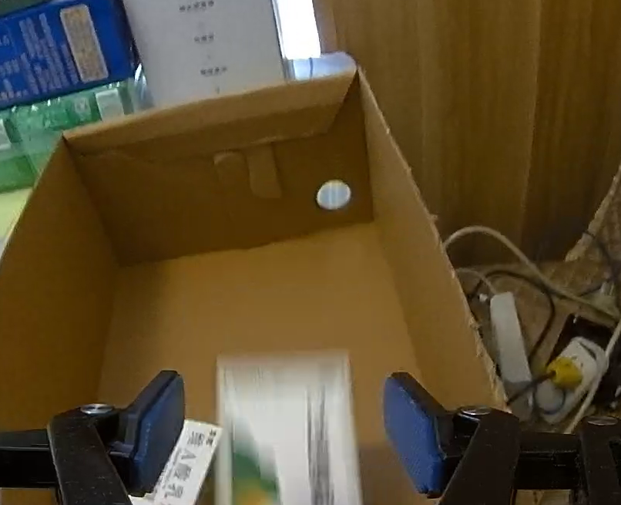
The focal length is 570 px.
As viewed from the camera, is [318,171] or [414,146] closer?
[318,171]

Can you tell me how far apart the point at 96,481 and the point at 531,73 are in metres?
0.776

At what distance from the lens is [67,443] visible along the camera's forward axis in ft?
0.269

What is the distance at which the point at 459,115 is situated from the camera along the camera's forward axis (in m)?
0.753

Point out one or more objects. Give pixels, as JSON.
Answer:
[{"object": "open cardboard box", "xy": [393, 191]}]

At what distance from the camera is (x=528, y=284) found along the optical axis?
743mm

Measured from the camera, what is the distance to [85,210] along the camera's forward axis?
1.236 ft

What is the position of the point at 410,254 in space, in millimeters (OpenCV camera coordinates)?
(52, 1, 300)

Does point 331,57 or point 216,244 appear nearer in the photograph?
point 216,244

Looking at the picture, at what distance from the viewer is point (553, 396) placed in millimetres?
586

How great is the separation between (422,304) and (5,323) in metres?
0.210

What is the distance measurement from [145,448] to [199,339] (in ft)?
0.926

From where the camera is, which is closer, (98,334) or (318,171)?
(98,334)

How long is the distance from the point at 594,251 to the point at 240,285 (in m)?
0.605

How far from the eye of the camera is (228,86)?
513 mm

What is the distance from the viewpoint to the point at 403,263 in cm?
33.1

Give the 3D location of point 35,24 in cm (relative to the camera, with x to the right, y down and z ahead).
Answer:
(-24.1, -20.2, 44.0)

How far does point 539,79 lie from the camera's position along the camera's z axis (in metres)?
0.724
